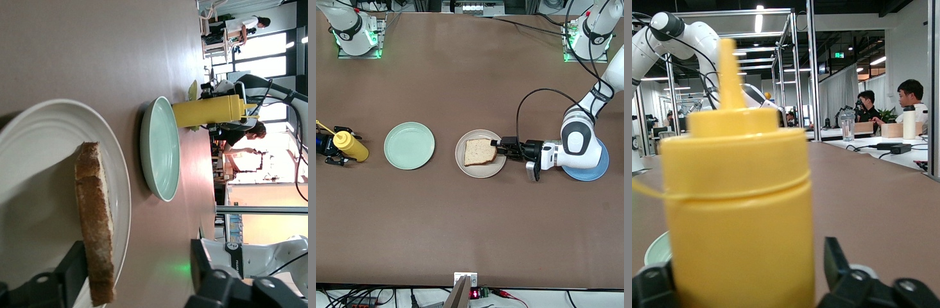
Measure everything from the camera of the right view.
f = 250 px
Input: What depth does the camera see the spot at pixel <771, 241> at, in millimeters? Just the number.
Output: 85
Input: How far into the scene is the bottle at <738, 211>, counting from the camera, in millimeters? Just the number.
Output: 79
Input: How far away from the viewer does the spot at pixel <734, 297> sit, in millimeters? Just the number.
Output: 84
Input: How long would a straight line from the bottle at <738, 211> to the spot at pixel <771, 241> be, in millimeters? Just the number.
Output: 16
Input: Find the real distance, not the image one, between the spot at pixel <733, 270> and the spot at pixel <907, 255>. Answer in millimeters. Just the number.
Output: 278
Input: which one is more distant the spot at pixel <877, 202> or the spot at pixel <931, 275>
Output: spot at pixel <877, 202>
Input: Compare the depth of the spot at pixel <733, 270> and the spot at pixel <819, 284>; which is closer to the camera?
Output: spot at pixel <733, 270>
